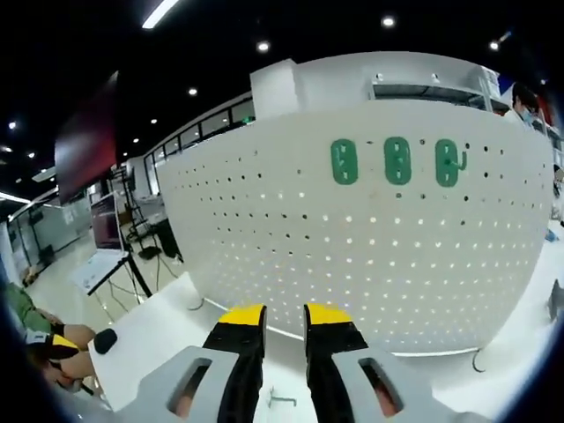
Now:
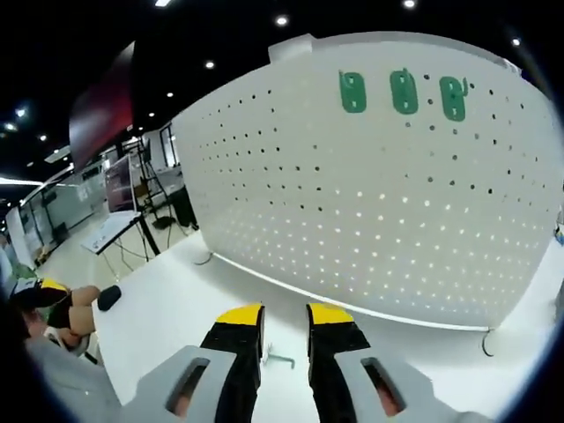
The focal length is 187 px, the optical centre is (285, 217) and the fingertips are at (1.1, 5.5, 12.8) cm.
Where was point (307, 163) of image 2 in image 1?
[295, 212]
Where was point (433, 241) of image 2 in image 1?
[423, 280]
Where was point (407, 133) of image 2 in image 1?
[398, 204]
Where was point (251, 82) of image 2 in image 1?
[237, 139]
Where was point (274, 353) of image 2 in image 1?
[276, 395]
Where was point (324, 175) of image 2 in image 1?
[312, 224]
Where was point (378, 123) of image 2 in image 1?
[369, 195]
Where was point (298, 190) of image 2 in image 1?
[286, 238]
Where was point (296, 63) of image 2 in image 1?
[285, 123]
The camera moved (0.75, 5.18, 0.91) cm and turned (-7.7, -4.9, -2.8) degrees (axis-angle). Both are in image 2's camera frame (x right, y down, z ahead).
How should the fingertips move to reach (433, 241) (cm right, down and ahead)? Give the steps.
Same point in image 1: (423, 280)
Lens distortion: too large to triangulate
Estimated depth ≈ 16.1 cm
Right of the camera ≈ 16.8 cm
Down from the camera ≈ 2.7 cm
Offset = (right, down, depth) − fingertips = (16.8, 2.7, 16.1) − (1.1, 5.5, 12.8) = (15.7, -2.8, 3.3) cm
Would the fingertips close on that exact spot? no
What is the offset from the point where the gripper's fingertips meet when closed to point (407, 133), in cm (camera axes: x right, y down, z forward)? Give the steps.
Same point in image 1: (398, 204)
Lens distortion: too large to triangulate
Estimated depth ≈ 13.6 cm
Right of the camera ≈ 11.7 cm
Down from the camera ≈ -8.0 cm
Offset = (right, down, depth) − fingertips = (11.7, -8.0, 13.6) − (1.1, 5.5, 12.8) = (10.6, -13.5, 0.8) cm
Would the fingertips close on that exact spot? no
